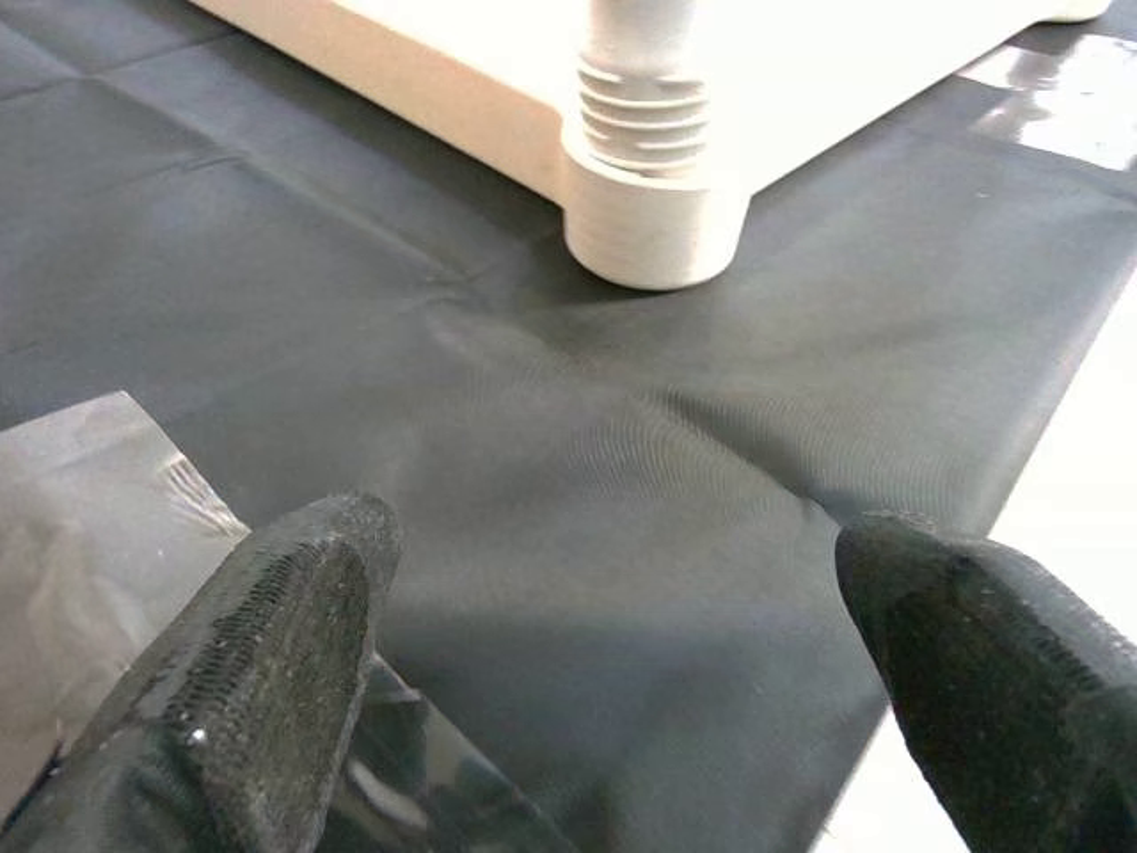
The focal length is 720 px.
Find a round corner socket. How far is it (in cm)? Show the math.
Position in the image: (645, 231)
Opposite edges: (562, 196), (734, 248)
Apparent span = √((734 - 562)² + (248 - 196)²) = 180 px
Actual span ≈ 5.5 cm
Distance from the camera = focal length · actual span / apparent span = 720 · 5.5 / 180 = 22.0 cm
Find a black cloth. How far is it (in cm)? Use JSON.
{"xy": [622, 471], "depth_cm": 17.8}
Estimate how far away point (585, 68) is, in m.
0.18
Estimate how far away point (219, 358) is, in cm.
20.3
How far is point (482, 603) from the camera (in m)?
0.15
